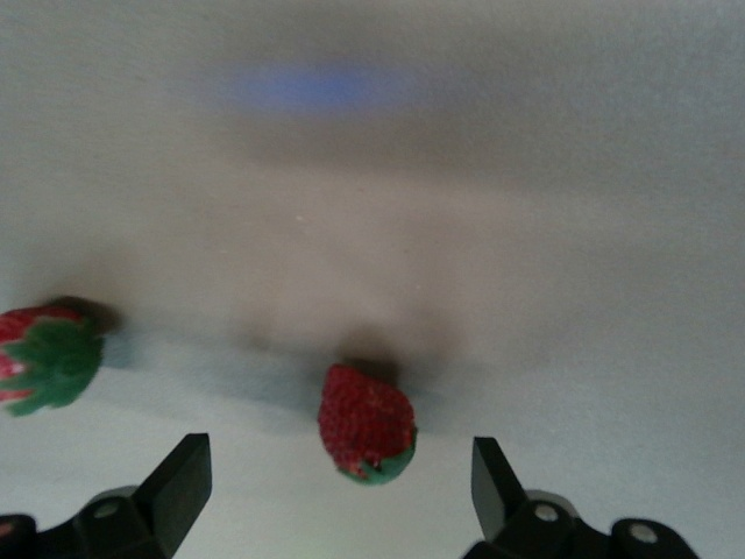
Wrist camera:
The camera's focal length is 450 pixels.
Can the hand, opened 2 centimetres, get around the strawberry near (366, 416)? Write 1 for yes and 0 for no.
0
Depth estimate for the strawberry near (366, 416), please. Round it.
5 inches
